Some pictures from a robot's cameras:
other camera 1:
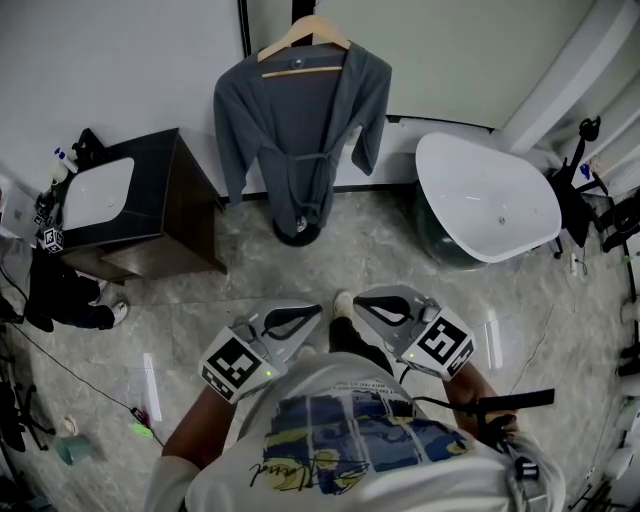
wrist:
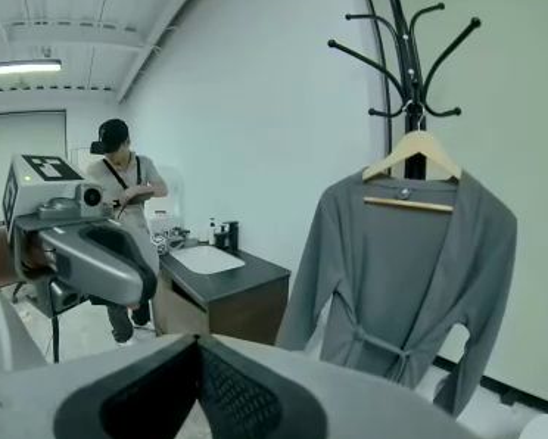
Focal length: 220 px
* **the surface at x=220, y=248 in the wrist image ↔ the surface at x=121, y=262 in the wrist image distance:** 1.1m
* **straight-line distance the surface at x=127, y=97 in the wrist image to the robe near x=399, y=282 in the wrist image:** 4.0m
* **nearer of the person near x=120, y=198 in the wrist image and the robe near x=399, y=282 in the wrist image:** the robe
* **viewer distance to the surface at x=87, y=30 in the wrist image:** 1.2m
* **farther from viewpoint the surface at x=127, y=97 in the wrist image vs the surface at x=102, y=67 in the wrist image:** the surface at x=127, y=97 in the wrist image
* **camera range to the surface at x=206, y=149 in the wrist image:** 1.4m
